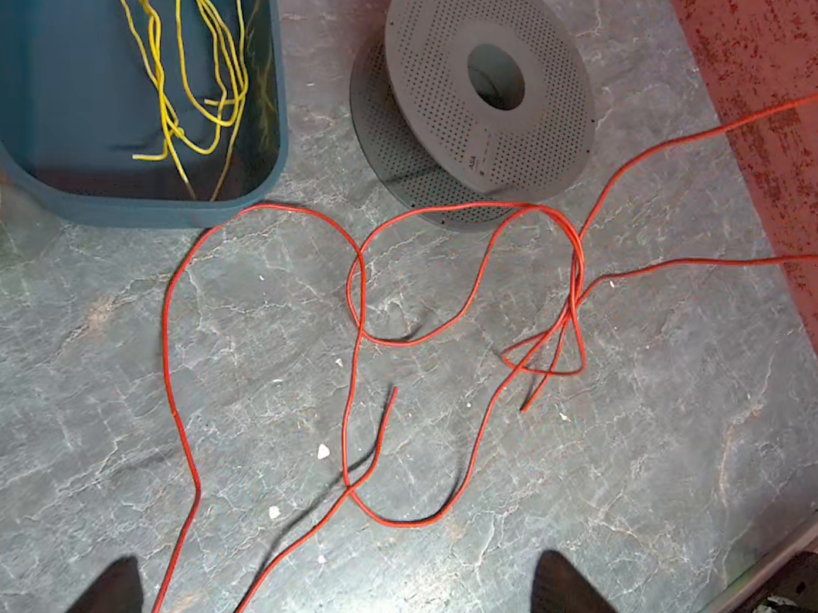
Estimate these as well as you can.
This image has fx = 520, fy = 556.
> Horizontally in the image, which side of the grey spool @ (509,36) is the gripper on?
left
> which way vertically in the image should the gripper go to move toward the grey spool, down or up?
up
